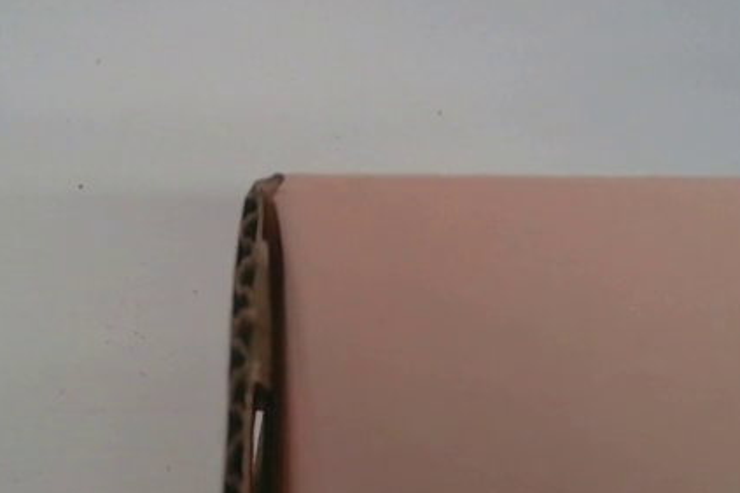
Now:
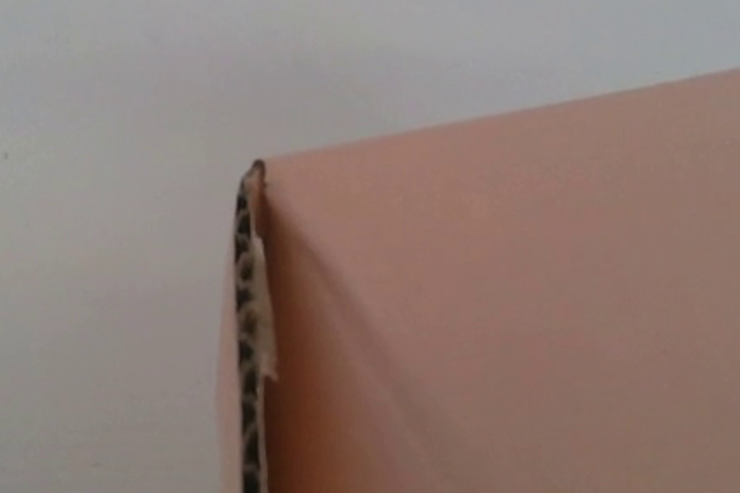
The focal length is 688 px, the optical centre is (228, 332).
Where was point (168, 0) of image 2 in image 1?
[297, 152]
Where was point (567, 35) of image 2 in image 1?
[651, 124]
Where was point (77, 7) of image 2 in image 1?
[226, 169]
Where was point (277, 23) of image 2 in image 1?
[389, 156]
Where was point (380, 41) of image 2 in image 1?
[480, 156]
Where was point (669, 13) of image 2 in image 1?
out of view
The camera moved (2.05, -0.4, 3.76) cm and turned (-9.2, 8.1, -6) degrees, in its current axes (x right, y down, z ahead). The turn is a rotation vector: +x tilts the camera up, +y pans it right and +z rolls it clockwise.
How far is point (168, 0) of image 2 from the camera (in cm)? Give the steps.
Same point in image 1: (297, 152)
Lens distortion: small
Without the rotation = (297, 152) rotated by (9.2, -8.1, 6) degrees = (226, 33)
Shift in x = 226 − 168 = 58 px
Pixels from centre = 226 − 228 = -2 px
Depth = (focal length × move right − pixels from centre × move ahead) ÷ shift = (688 × 2.05 − (-2) × 3.76) ÷ 58 = (1410.4 − (-7.52)) ÷ 58 = 1417.92 ÷ 58 = 24.4 cm
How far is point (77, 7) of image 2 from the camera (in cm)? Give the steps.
Same point in image 1: (226, 169)
Lens distortion: small
Without the rotation = (226, 169) rotated by (9.2, -8.1, 6) degrees = (150, 40)
Shift in x = 150 − 77 = 73 px
Pixels from centre = 150 − 228 = -78 px
Depth = (focal length × move right − pixels from centre × move ahead) ÷ shift = (688 × 2.05 − (-78) × 3.76) ÷ 73 = (1410.4 − (-293.28)) ÷ 73 = 1703.68 ÷ 73 = 23.3 cm
